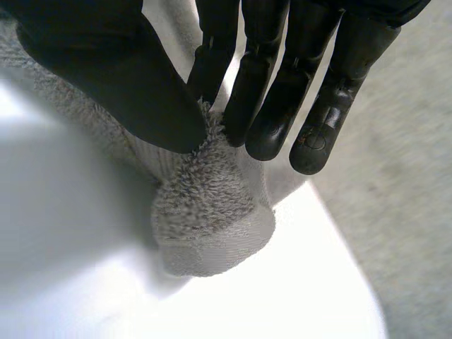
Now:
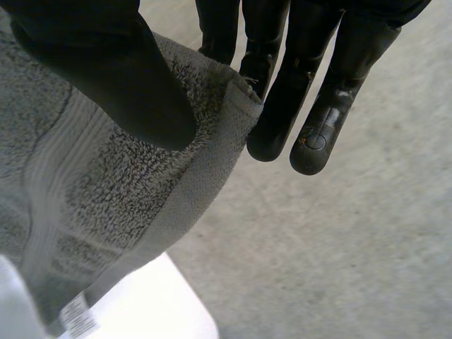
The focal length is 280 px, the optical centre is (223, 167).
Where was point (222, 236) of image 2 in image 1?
[406, 192]
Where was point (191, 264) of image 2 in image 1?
[353, 222]
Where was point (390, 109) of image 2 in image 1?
out of view
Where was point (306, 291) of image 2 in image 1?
out of view
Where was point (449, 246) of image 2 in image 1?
out of view
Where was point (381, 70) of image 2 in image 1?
out of view
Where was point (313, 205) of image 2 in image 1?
out of view
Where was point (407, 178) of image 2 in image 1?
out of view
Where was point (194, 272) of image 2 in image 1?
[356, 232]
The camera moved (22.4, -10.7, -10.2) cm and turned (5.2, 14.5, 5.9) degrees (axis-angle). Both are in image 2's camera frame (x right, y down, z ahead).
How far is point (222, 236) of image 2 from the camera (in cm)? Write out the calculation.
Match in image 1: (406, 192)
Lens distortion: small
Corrected for the turn = (406, 192) rotated by (-5.2, -14.5, -5.9) degrees = (321, 200)
Disparity in x = 321 − 222 = 99 px
Pixels from centre = 321 − 223 = 98 px
Depth = (focal length × move right − pixels from centre × move ahead) ÷ disparity = (280 × 22.4 − 98 × (-10.2)) ÷ 99 = (6272 − (-999.6)) ÷ 99 = 7271.6 ÷ 99 = 73.5 cm
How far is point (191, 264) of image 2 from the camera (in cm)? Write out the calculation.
Match in image 1: (353, 222)
Lens distortion: small
Corrected for the turn = (353, 222) rotated by (-5.2, -14.5, -5.9) degrees = (282, 234)
Disparity in x = 282 − 191 = 91 px
Pixels from centre = 282 − 223 = 59 px
Depth = (focal length × move right − pixels from centre × move ahead) ÷ disparity = (280 × 22.4 − 59 × (-10.2)) ÷ 91 = (6272 − (-601.8)) ÷ 91 = 6873.8 ÷ 91 = 75.5 cm
